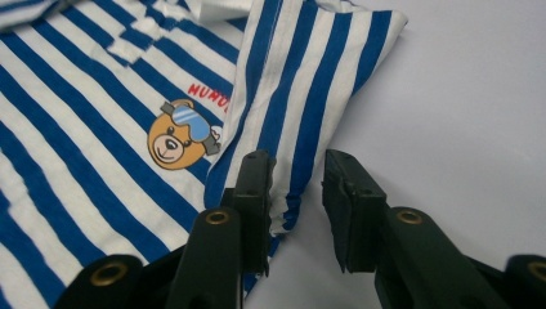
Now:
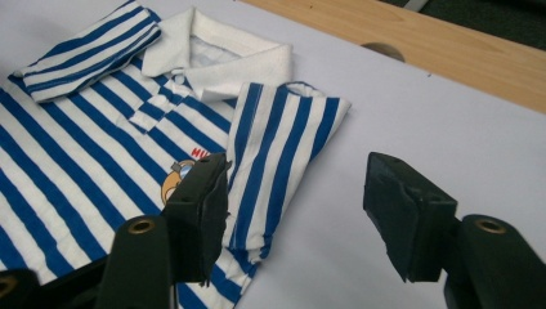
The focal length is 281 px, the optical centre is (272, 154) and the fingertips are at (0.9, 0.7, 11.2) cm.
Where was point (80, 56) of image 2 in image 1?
out of view
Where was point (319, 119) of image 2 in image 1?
[362, 40]
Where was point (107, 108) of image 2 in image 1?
[80, 37]
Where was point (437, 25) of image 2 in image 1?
out of view
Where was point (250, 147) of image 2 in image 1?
[267, 78]
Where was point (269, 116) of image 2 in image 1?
[293, 38]
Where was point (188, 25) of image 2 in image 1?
out of view
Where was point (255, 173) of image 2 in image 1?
[275, 112]
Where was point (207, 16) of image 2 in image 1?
out of view
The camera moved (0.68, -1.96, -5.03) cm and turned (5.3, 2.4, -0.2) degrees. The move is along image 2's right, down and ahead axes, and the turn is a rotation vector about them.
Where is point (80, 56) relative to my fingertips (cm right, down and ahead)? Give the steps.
Match in image 1: out of view, so can't triangulate
Estimated depth ~ 24.6 cm
Right of the camera ~ -17.0 cm
Down from the camera ~ -8.7 cm
Offset = (right, down, depth) - fingertips = (-17.0, -8.7, 24.6) - (0.9, 0.7, 11.2) = (-17.9, -9.4, 13.4) cm
If I closed now, would that point be between the fingertips? no
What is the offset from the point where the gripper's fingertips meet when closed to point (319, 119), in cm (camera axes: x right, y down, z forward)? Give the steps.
Match in image 1: (362, 40)
Lens distortion: small
With the camera's turn undone = (362, 40) rotated by (-5.3, -2.4, 0.2) degrees = (347, 71)
Parallax in y = 71 - 119 = -48 px
Pixels from centre = 71 - 154 = -83 px
Depth = (focal length * move down - pixels from centre * move ahead) / parallax = (281 * (-1.96) - (-83) * (-5.03)) / (-48) = (-550.76 - 417.49) / (-48) = -968.25 / (-48) = 20.2 cm
Right of the camera = (x - centre x) * depth / focal length = (319 - 272) * 20.2 / 281 = 3.4 cm
Down from the camera = (y - centre y) * depth / focal length = (119 - 154) * 20.2 / 281 = -2.5 cm
Offset = (right, down, depth) - fingertips = (3.4, -2.5, 20.2) - (0.9, 0.7, 11.2) = (2.5, -3.2, 9.0) cm
If I closed now, would that point be between the fingertips? no
